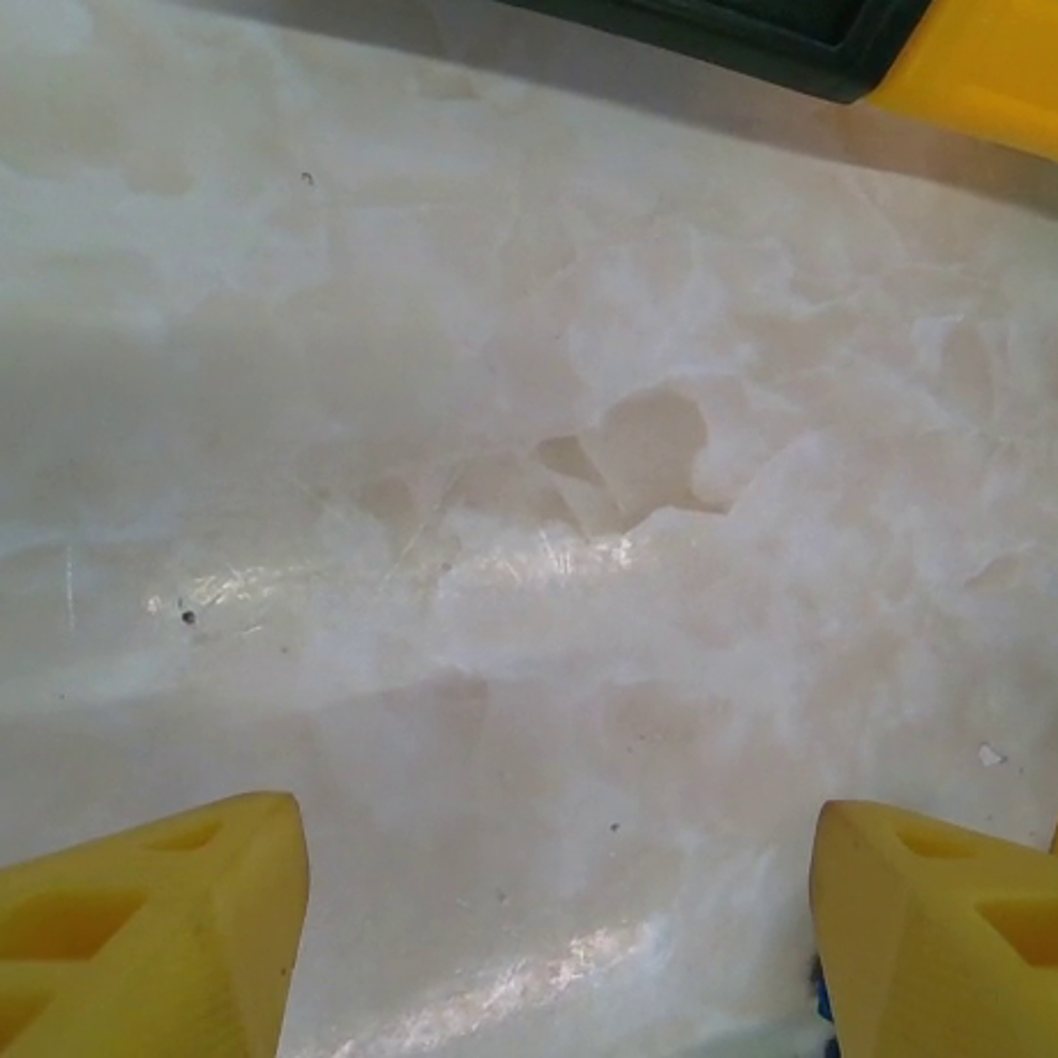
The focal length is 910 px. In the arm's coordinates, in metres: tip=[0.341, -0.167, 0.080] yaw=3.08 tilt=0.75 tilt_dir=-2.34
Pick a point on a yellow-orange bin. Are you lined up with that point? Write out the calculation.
Yellow-orange bin: at (1010, 61)
Spot straight below the gripper: (351, 750)
Error right in the image ≈ 0.115 m
Error up in the image ≈ 0.132 m
Image right, in the arm's axes = (cos(yaw), sin(yaw)) = (cos(3.08), sin(3.08)) = (-0.998, 0.062)
Image up, in the arm's axes = (-sin(yaw), cos(yaw)) = (-0.062, -0.998)
Move = error right × image right + error up × image up = 0.115 × (-0.998, 0.062) + 0.132 × (-0.062, -0.998) = (-0.123, -0.125) m
New position = tip + move = (0.341, -0.167) + (-0.123, -0.125) = (0.218, -0.292) m
Distance to move = √((-0.123)² + (-0.125)²) = 0.175 m
Lined up (within 0.02 m)? 0.175 ≥ 0.02, so no
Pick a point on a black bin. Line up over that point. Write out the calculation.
Black bin: at (814, 21)
Spot straight below the gripper: (351, 750)
Error right in the image ≈ 0.066 m
Error up in the image ≈ 0.127 m
Image right, in the arm's axes = (cos(yaw), sin(yaw)) = (cos(3.08), sin(3.08)) = (-0.998, 0.062)
Image up, in the arm's axes = (-sin(yaw), cos(yaw)) = (-0.062, -0.998)
Move = error right × image right + error up × image up = 0.066 × (-0.998, 0.062) + 0.127 × (-0.062, -0.998) = (-0.074, -0.123) m
New position = tip + move = (0.341, -0.167) + (-0.074, -0.123) = (0.267, -0.290) m
Distance to move = √((-0.074)² + (-0.123)²) = 0.144 m
Already lined up (within 0.02 m)? 0.144 ≥ 0.02, so no
